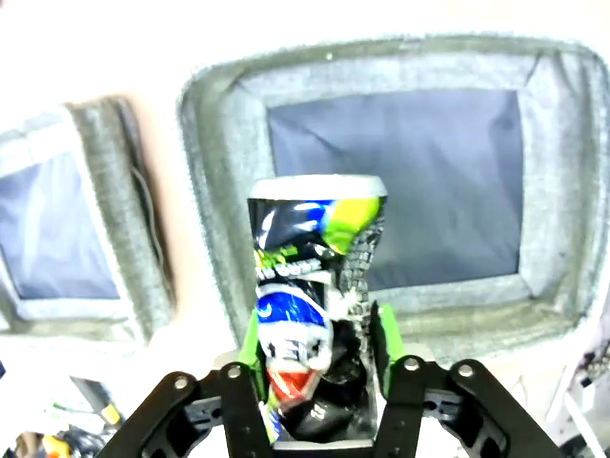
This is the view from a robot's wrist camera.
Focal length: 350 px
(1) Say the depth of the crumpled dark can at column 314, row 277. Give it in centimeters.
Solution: approx. 10.4 cm
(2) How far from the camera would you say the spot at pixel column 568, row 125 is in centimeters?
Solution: approx. 20.8 cm
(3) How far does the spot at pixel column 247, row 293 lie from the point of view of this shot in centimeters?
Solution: approx. 26.2 cm
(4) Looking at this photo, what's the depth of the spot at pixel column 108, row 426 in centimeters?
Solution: approx. 58.9 cm
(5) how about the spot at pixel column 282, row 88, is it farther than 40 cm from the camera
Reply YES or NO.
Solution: NO
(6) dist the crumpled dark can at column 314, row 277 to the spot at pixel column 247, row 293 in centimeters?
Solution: approx. 16.6 cm
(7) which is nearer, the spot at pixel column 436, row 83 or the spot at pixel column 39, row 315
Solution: the spot at pixel column 436, row 83
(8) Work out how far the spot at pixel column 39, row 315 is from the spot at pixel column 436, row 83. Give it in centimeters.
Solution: approx. 48.9 cm
